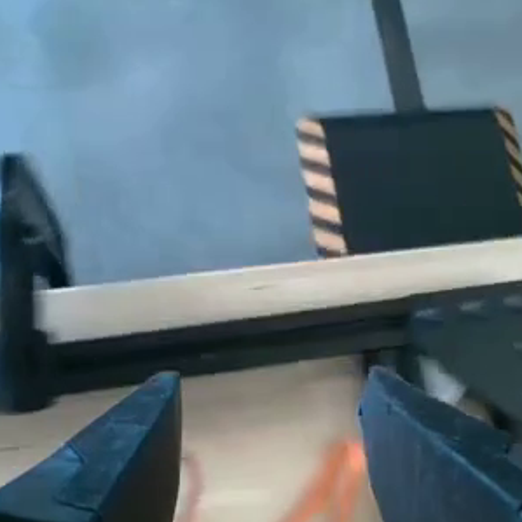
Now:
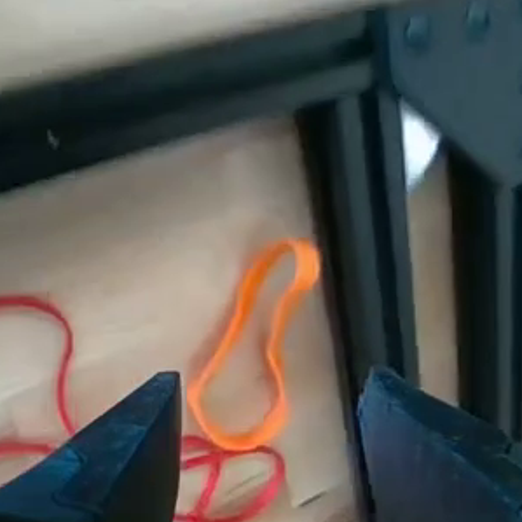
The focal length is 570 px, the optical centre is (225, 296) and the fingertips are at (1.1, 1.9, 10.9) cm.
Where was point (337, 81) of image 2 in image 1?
[380, 339]
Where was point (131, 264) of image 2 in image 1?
[244, 442]
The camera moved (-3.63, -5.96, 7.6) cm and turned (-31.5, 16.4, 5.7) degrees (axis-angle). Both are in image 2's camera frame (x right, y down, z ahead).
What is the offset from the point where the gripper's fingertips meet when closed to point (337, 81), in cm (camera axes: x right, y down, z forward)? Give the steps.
Same point in image 1: (380, 339)
Lens distortion: small
Corrected for the turn = (380, 339) rotated by (31.5, -16.4, -5.7) degrees = (204, -3)
Disparity in x = 204 - 337 = -133 px
Pixels from centre = 204 - 225 = -21 px
Depth = (focal length * move right - pixels from centre * move ahead) / disparity = (570 * (-3.63) - (-21) * 7.6) / (-133) = (-2069.1 - (-159.6)) / (-133) = -1909.5 / (-133) = 14.4 cm
Right of the camera = (x - centre x) * depth / focal length = (337 - 225) * 14.4 / 570 = 2.8 cm
Down from the camera = (y - centre y) * depth / focal length = (81 - 296) * 14.4 / 570 = -5.4 cm
From the fingertips = (right, down, depth) - fingertips = (2.8, -5.4, 14.4) - (1.1, 1.9, 10.9) = (1.7, -7.3, 3.5) cm
Would the fingertips close on that exact spot? no
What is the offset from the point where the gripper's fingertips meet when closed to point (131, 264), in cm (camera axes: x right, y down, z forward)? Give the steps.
Same point in image 1: (244, 442)
Lens distortion: small
Corrected for the turn = (244, 442) rotated by (31.5, -16.4, -5.7) degrees = (71, 124)
Disparity in y = 124 - 264 = -140 px
Pixels from centre = 124 - 296 = -172 px
Depth = (focal length * move down - pixels from centre * move ahead) / disparity = (570 * (-5.96) - (-172) * 7.6) / (-140) = (-3397.2 - (-1307.2)) / (-140) = -2090 / (-140) = 14.9 cm
Right of the camera = (x - centre x) * depth / focal length = (131 - 225) * 14.9 / 570 = -2.5 cm
Down from the camera = (y - centre y) * depth / focal length = (264 - 296) * 14.9 / 570 = -0.8 cm
From the fingertips = (right, down, depth) - fingertips = (-2.5, -0.8, 14.9) - (1.1, 1.9, 10.9) = (-3.6, -2.7, 4.0) cm
Would the fingertips close on that exact spot? no
